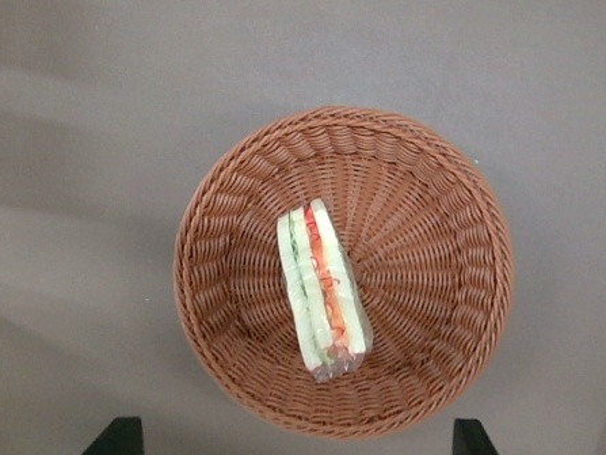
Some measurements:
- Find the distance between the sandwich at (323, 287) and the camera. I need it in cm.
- ~41.4 cm
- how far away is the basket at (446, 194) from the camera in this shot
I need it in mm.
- ~464 mm
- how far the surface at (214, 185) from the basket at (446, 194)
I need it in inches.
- ~7.9 in
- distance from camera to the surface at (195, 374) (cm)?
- ~53.1 cm
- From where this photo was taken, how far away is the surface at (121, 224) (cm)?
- ~51.9 cm
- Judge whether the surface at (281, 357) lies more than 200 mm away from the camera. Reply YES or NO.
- YES
